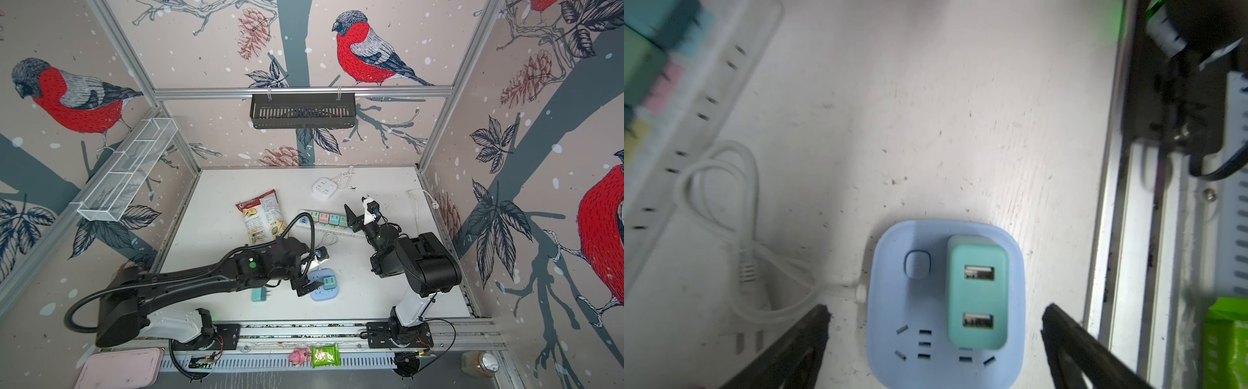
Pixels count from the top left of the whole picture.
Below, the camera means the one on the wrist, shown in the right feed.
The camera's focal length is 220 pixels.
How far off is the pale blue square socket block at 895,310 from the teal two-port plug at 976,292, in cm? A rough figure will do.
7 cm.
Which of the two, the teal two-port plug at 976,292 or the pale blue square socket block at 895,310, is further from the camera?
The pale blue square socket block.
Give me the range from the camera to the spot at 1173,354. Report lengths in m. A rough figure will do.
0.16 m.
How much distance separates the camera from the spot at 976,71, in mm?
185 mm.
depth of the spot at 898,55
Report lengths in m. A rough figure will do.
0.19 m.
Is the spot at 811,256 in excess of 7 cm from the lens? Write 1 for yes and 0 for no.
1
